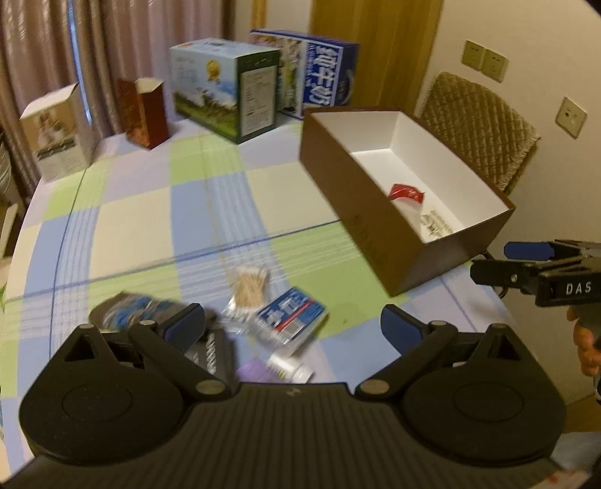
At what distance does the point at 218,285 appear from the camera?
1.186 ft

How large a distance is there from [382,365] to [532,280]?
0.717 ft

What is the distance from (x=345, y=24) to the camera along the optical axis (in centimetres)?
60.1

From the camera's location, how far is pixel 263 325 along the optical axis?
0.902 ft

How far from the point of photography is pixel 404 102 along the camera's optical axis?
0.91m

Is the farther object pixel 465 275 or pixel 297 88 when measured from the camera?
pixel 297 88

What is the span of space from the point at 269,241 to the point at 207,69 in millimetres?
395

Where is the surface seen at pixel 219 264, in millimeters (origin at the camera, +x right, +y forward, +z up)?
(-105, 383, -35)

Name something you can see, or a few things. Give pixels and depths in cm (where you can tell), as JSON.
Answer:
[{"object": "white carton", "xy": [56, 132]}, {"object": "quilted chair", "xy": [485, 124], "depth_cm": 65.3}, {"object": "red-topped clear packet", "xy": [406, 193]}, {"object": "blue carton", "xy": [323, 72], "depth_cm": 55.7}, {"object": "checked tablecloth", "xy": [150, 211], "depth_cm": 43.3}, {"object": "red carton", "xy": [145, 111], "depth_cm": 47.6}]

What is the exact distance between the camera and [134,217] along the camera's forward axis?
420 millimetres

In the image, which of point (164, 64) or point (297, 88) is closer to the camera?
point (297, 88)

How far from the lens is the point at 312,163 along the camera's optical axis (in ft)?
1.65

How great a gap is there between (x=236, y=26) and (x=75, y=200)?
3.812ft

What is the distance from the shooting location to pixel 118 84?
45.4 centimetres

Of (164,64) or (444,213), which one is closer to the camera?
(444,213)

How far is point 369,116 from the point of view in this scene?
533 mm

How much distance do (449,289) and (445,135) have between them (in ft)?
2.14

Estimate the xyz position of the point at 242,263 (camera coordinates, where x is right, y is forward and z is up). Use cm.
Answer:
(-7.3, 38.8, -3.3)
